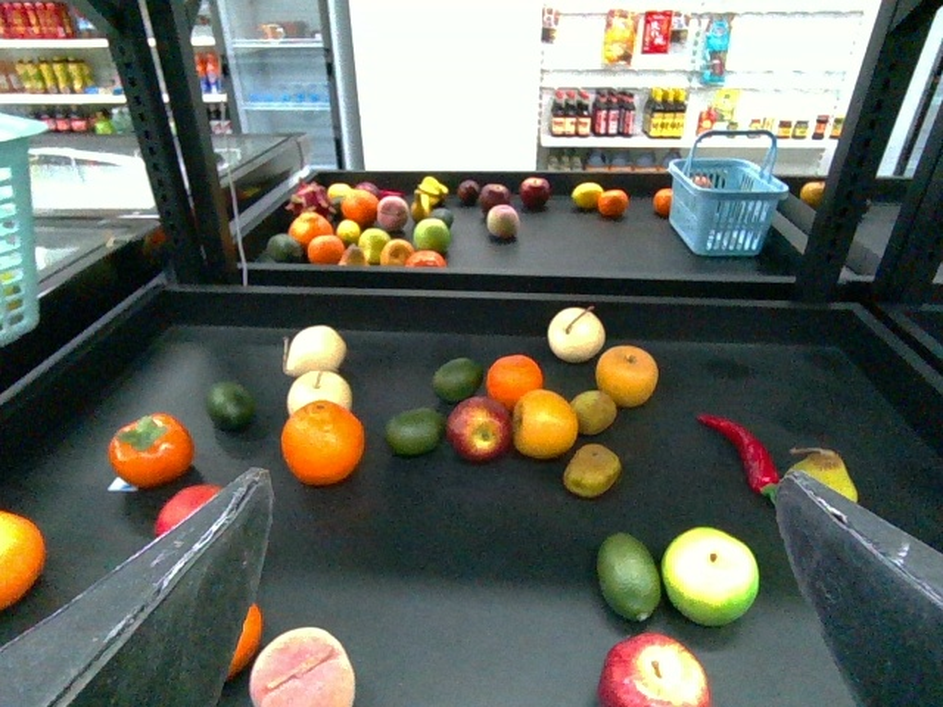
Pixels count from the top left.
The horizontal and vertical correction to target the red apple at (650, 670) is 12.6 cm right and 35.2 cm down.
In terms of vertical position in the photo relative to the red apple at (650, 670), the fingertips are further up.
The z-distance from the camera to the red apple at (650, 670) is 43.8 cm.
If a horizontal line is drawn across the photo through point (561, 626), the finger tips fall above it.
